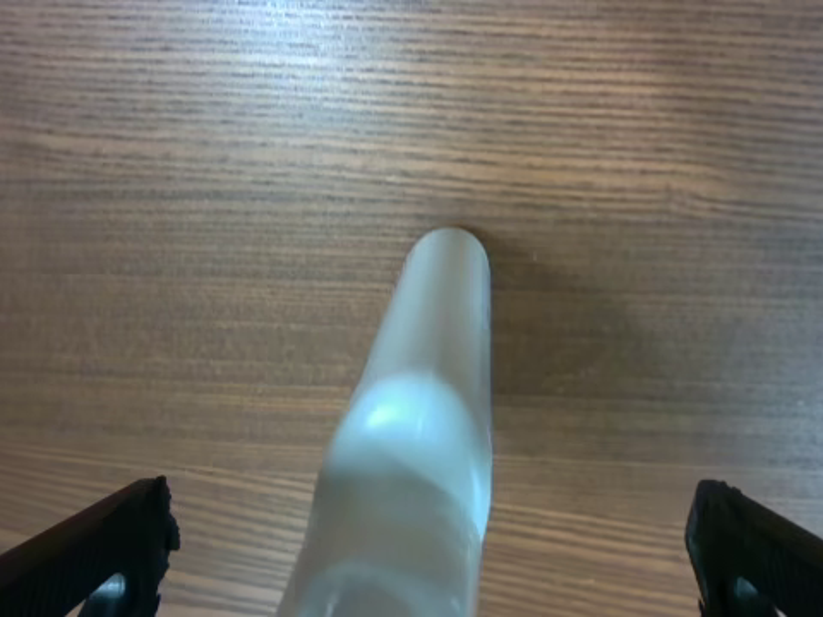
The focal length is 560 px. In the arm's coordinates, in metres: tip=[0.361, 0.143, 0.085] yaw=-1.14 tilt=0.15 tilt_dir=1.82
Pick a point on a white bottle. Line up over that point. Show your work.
White bottle: pixel (388, 564)
Going straight down, the gripper lands at: (428, 506)
Gap right in the picture ≈ -0.003 m
Gap up in the picture ≈ 0.006 m (measured in the arm's xy plane; from this camera angle, the point appears below the landing spot)
Picture right, in the arm's axes = (cos(yaw), sin(yaw)) = (cos(-1.14), sin(-1.14)) = (0.418, -0.909)
Picture up, in the arm's axes = (-sin(yaw), cos(yaw)) = (0.909, 0.418)
Move = gap right · picture right + gap up · picture up = -0.003 · (0.418, -0.909) + 0.006 · (0.909, 0.418) = (0.004, 0.005) m
Goal = tip + move = (0.361, 0.143) + (0.004, 0.005) = (0.365, 0.148) m
Length of the move = √(0.004² + 0.005²) = 0.006 m
Already lined up (within 0.02 m)? 0.006 < 0.02, so yes
